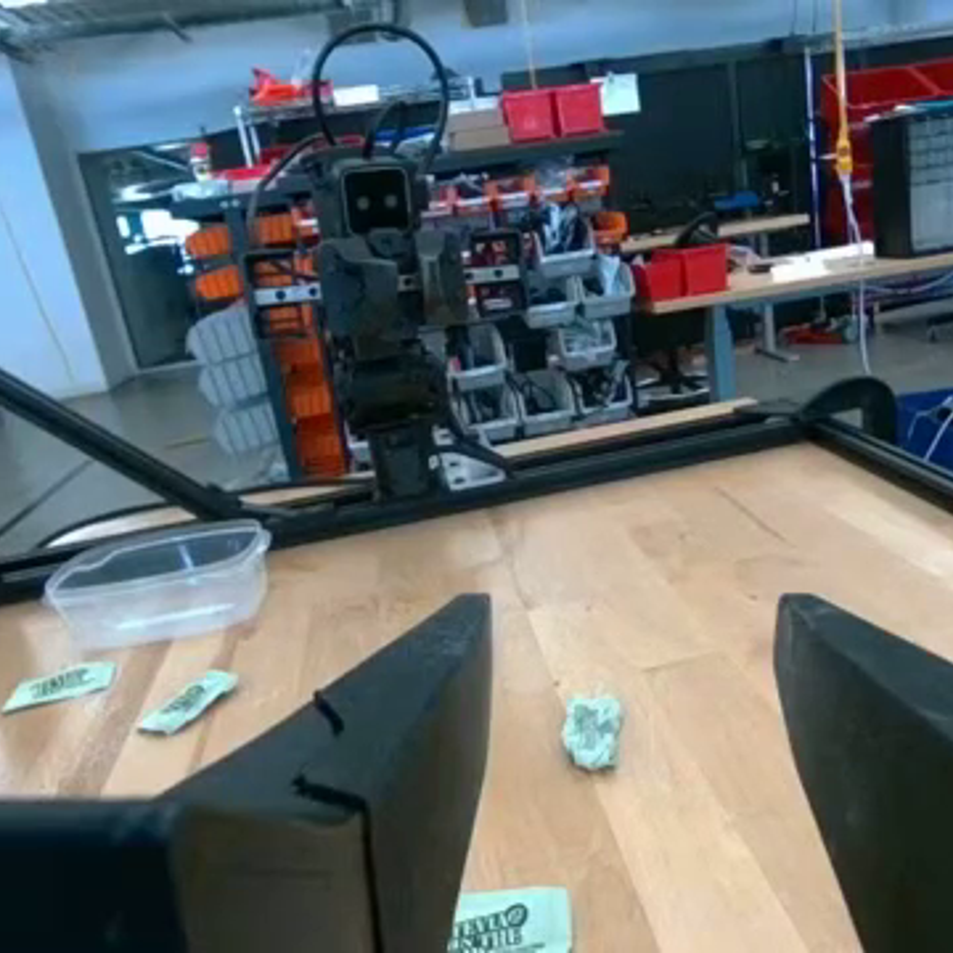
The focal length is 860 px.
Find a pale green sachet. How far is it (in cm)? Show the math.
Location: (213, 686)
Edges: (149, 732), (229, 675)
Size in the image = √((229 − 149)² + (732 − 675)²) = 98 px
True size ≈ 5.4 cm
Depth = focal length × true size ÷ size in the image = 860 × 5.4 ÷ 98 = 47.4 cm
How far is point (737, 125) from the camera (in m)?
3.979
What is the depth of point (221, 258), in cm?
255.1
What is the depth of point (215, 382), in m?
2.636
